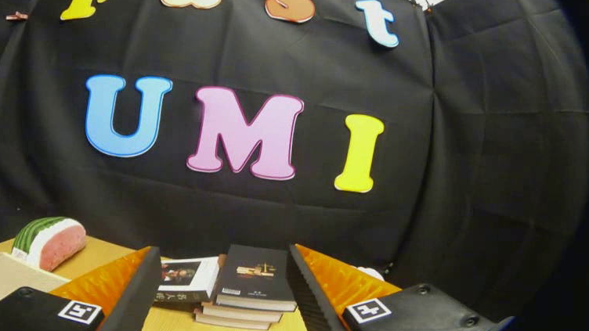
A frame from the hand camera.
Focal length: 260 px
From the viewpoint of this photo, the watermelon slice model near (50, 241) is 378 mm away.
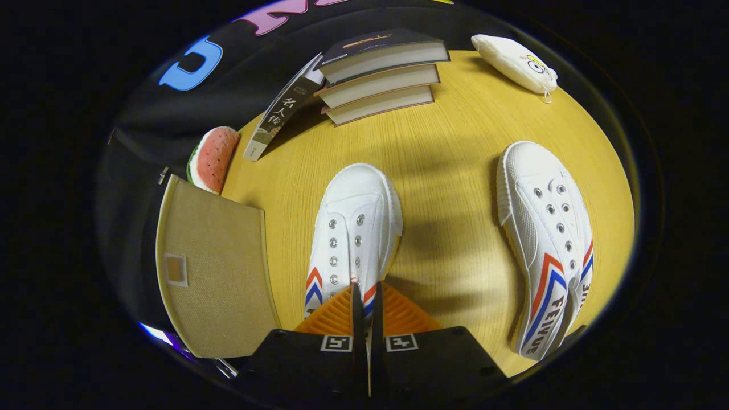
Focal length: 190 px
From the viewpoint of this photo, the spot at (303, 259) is 221 mm away.
